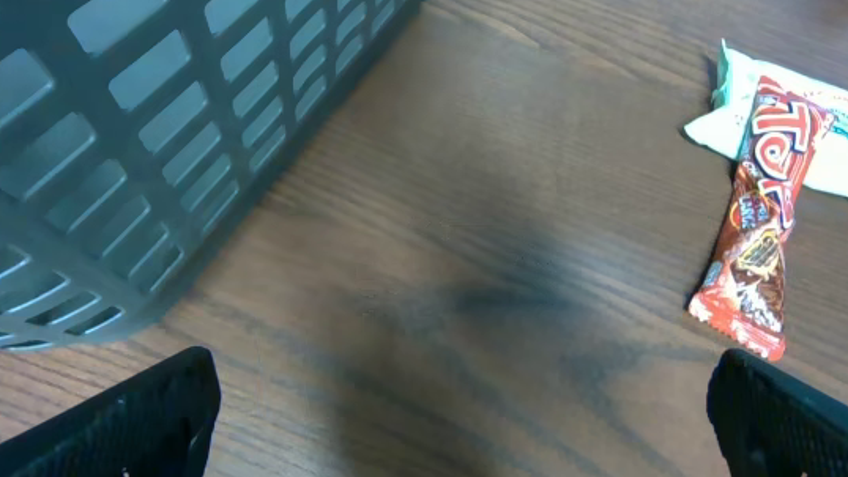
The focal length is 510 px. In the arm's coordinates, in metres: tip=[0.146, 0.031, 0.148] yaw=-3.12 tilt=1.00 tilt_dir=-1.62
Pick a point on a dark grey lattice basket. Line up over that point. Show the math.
Dark grey lattice basket: pixel (169, 33)
Going straight down, the gripper lands at: (412, 451)
Error right in the image ≈ -0.083 m
Error up in the image ≈ 0.096 m
Image right, in the arm's axes = (cos(yaw), sin(yaw)) = (cos(-3.12), sin(-3.12)) = (-1.000, -0.022)
Image up, in the arm's axes = (-sin(yaw), cos(yaw)) = (0.022, -1.000)
Move = error right × image right + error up × image up = -0.083 × (-1.000, -0.022) + 0.096 × (0.022, -1.000) = (0.085, -0.094) m
New position = tip + move = (0.146, 0.031) + (0.085, -0.094) = (0.231, -0.063) m
Distance to move = √(0.085² + (-0.094)²) = 0.127 m
Lined up before the move (within 0.02 m)? 0.127 ≥ 0.02, so no
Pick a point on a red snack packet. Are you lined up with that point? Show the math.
Red snack packet: pixel (736, 304)
Going straight down, the gripper lands at: (412, 451)
Error right in the image ≈ 0.170 m
Error up in the image ≈ 0.073 m
Image right, in the arm's axes = (cos(yaw), sin(yaw)) = (cos(-3.12), sin(-3.12)) = (-1.000, -0.022)
Image up, in the arm's axes = (-sin(yaw), cos(yaw)) = (0.022, -1.000)
Move = error right × image right + error up × image up = 0.170 × (-1.000, -0.022) + 0.073 × (0.022, -1.000) = (-0.168, -0.077) m
New position = tip + move = (0.146, 0.031) + (-0.168, -0.077) = (-0.022, -0.046) m
Distance to move = √((-0.168)² + (-0.077)²) = 0.185 m
Lined up (within 0.02 m)? 0.185 ≥ 0.02, so no
